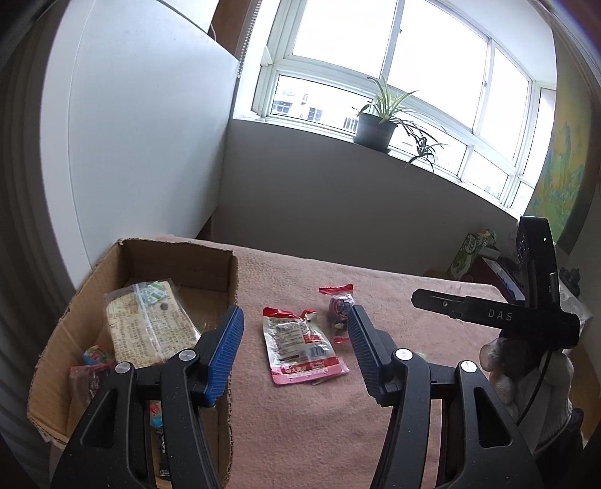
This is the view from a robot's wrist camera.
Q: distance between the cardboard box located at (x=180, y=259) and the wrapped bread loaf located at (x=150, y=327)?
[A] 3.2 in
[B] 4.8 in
[B]
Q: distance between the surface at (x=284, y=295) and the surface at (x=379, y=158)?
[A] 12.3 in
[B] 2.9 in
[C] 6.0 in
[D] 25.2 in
[D]
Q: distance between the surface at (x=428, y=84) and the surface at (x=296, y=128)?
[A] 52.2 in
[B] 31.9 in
[A]
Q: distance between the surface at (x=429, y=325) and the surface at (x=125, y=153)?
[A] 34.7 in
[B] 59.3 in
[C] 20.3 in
[C]
